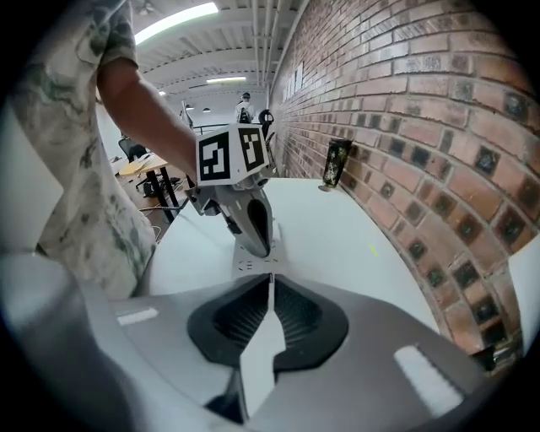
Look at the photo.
Operator: What's the camera's distance to the surface at <196, 281>? Roughly is fine.
Robot: 7 inches
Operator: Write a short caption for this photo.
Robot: A gripper with a marker cube reaches over a white table beside a brick wall.
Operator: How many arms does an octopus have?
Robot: An octopus has eight arms.
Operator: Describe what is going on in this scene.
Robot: A person in a patterned shirt stands beside a white table, with a gripper device carrying a black and white marker cube reaching over it. A brick wall runs along the right side, and the room stretches back under a white ceiling with bright strip lights. Another gripper fills the front of the view.
Operator: depth of the surface at <236, 96>
Roughly is fine.
Robot: 143 inches
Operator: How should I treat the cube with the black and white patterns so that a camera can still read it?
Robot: Keep its faces clean and uncovered.
Operator: depth of the surface at <369, 232>
Roughly is fine.
Robot: 12 inches
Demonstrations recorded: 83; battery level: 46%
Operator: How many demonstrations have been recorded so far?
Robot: So far, 83 demonstrations have been recorded.
